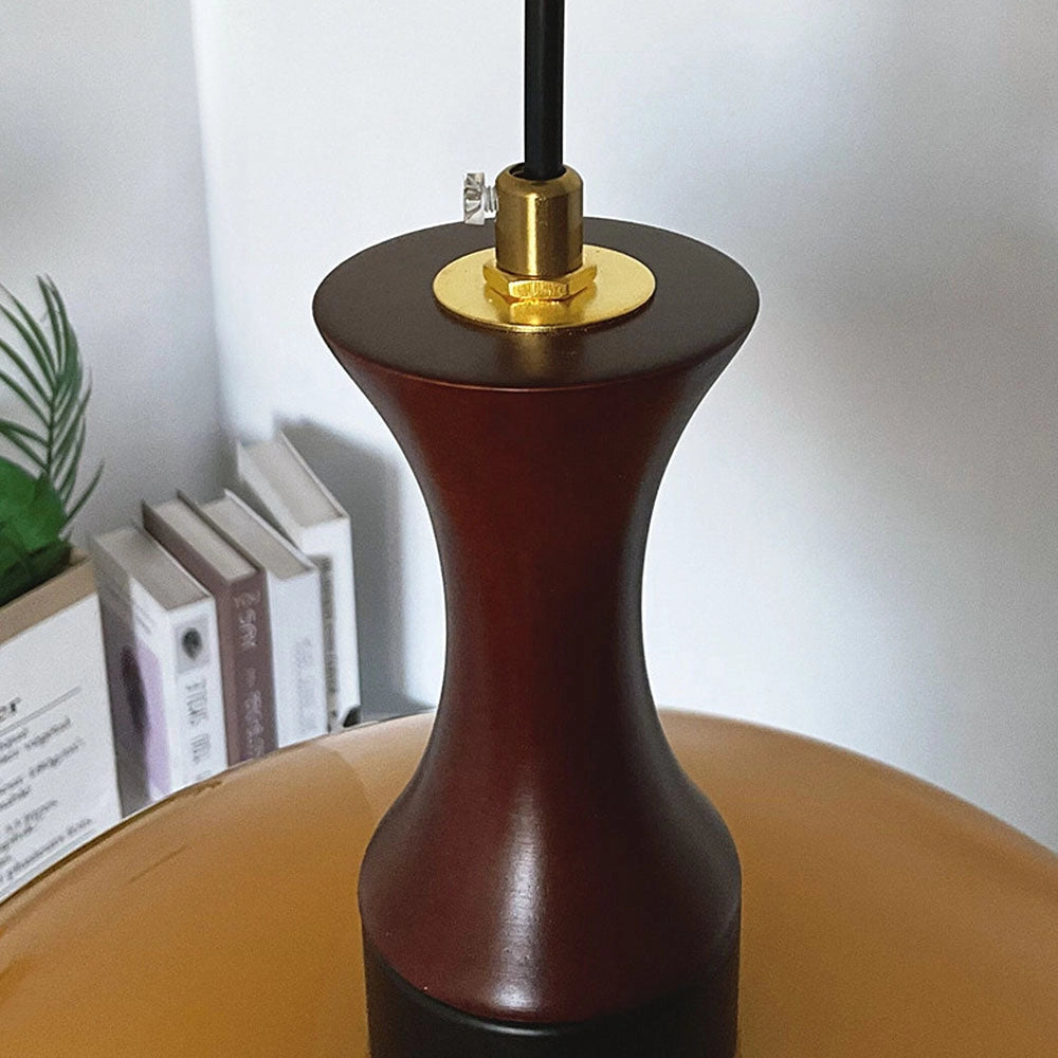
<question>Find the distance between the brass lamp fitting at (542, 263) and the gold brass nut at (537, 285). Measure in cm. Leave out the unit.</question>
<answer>0.3</answer>
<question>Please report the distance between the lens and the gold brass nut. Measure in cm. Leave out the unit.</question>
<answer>37.5</answer>
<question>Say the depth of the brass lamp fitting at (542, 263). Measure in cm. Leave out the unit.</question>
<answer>37.5</answer>
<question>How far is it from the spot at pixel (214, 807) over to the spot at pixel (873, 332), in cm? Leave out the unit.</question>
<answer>18.9</answer>
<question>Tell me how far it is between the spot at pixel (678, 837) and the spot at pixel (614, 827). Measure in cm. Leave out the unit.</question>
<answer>1.3</answer>
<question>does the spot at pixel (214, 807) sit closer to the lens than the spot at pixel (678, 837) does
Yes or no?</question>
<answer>No</answer>
